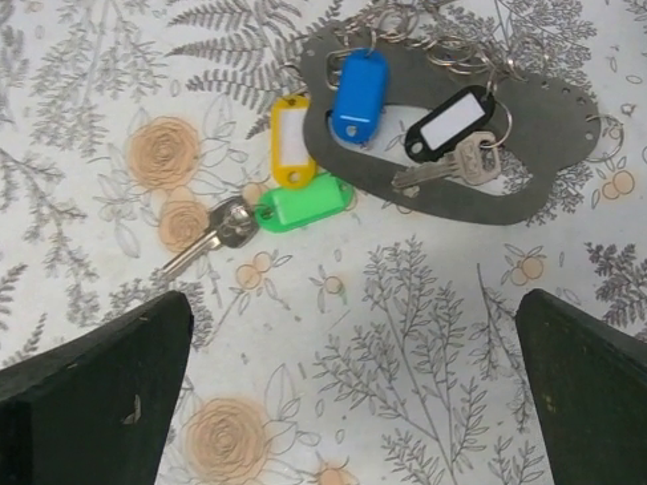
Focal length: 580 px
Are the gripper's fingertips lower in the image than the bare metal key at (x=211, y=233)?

Yes.

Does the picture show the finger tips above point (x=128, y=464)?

Yes.

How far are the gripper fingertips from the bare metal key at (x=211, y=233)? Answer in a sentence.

Measured from the fingertips, the bare metal key at (x=211, y=233) is 154 mm away.

